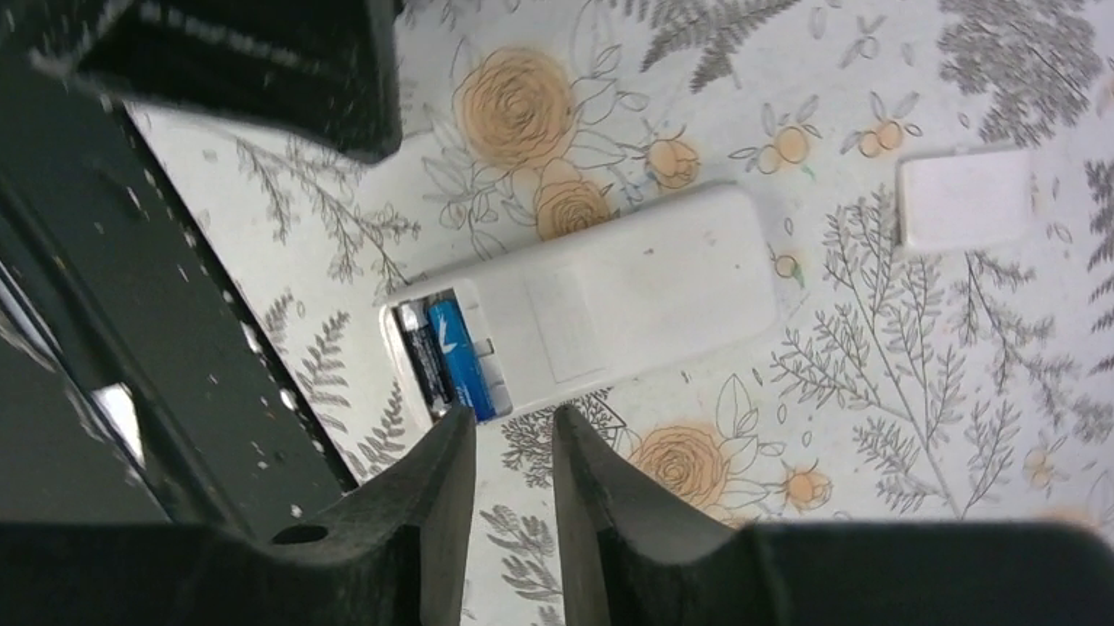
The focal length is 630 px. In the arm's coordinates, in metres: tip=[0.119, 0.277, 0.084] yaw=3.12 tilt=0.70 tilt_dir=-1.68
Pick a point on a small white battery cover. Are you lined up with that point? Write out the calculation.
Small white battery cover: pixel (965, 192)
Where the gripper would land, going straight down: (500, 361)
Error right in the image ≈ 0.168 m
Error up in the image ≈ 0.057 m
Image right, in the arm's axes = (cos(yaw), sin(yaw)) = (cos(3.12), sin(3.12)) = (-1.000, 0.022)
Image up, in the arm's axes = (-sin(yaw), cos(yaw)) = (-0.022, -1.000)
Move = error right × image right + error up × image up = 0.168 × (-1.000, 0.022) + 0.057 × (-0.022, -1.000) = (-0.169, -0.053) m
Target = tip + move = (0.119, 0.277) + (-0.169, -0.053) = (-0.050, 0.224) m
Length of the move = √((-0.169)² + (-0.053)²) = 0.177 m
Lined up (within 0.02 m)? 0.177 ≥ 0.02, so no
